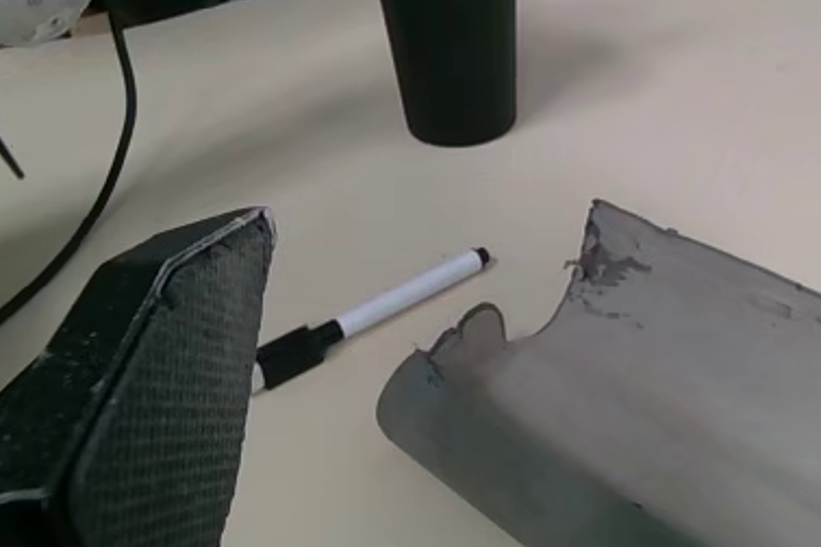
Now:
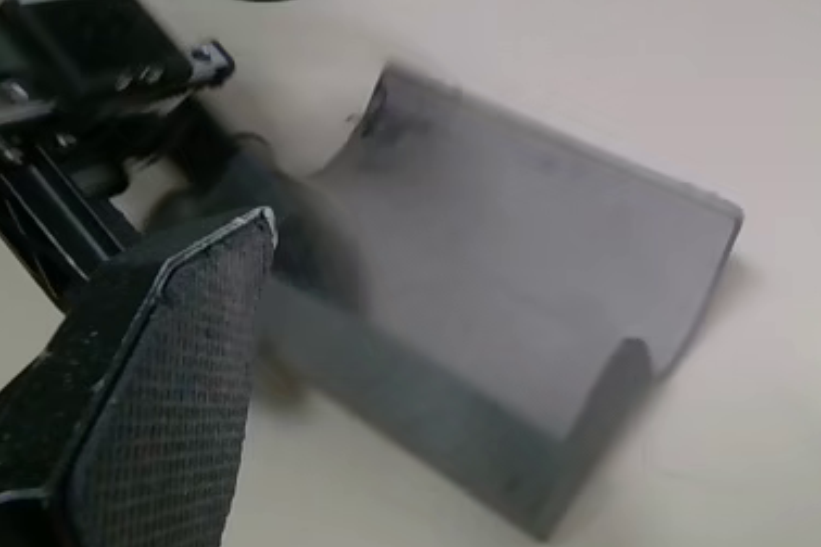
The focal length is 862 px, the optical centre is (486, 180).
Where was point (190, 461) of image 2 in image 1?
on the gripper
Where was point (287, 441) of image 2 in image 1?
out of view
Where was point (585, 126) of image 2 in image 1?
[815, 256]
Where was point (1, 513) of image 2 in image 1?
on the gripper
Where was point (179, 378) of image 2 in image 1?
on the gripper
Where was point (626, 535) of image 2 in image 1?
out of view
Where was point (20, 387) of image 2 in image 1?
on the gripper
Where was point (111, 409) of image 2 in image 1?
on the gripper
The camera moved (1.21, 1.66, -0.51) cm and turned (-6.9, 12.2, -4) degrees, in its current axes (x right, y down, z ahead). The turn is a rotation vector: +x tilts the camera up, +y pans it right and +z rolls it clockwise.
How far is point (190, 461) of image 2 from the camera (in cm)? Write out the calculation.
Match in image 1: it moves with the camera, so can't triangulate
Depth ≈ 7.5 cm
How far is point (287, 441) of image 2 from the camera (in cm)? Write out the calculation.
Match in image 1: out of view, so can't triangulate
Depth ≈ 22.9 cm
